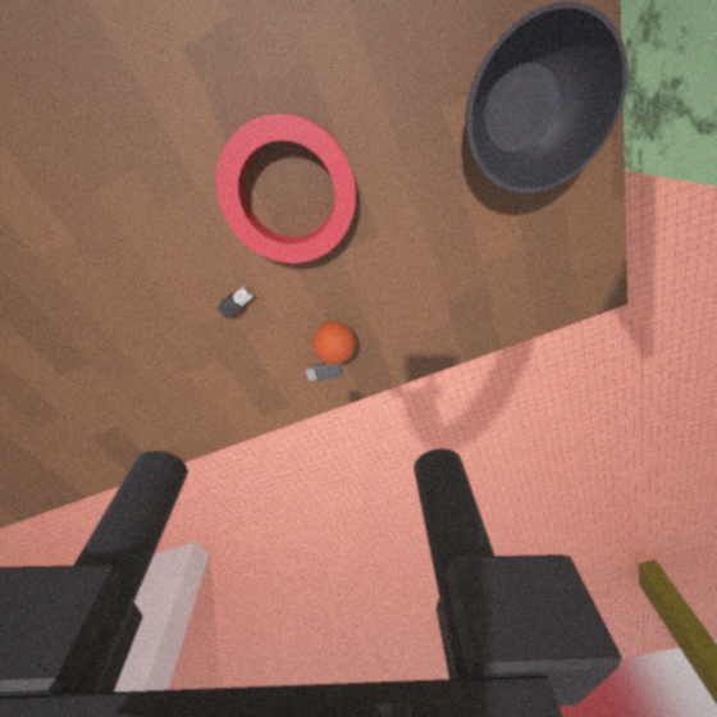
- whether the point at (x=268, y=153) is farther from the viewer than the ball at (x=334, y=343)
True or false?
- false
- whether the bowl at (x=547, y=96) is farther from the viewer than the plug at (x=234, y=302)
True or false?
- false
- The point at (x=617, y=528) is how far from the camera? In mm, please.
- 2167 mm
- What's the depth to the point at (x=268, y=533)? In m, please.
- 2.049 m
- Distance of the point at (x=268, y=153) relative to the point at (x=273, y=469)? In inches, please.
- 65.7 in
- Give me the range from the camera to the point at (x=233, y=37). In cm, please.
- 26.1 cm
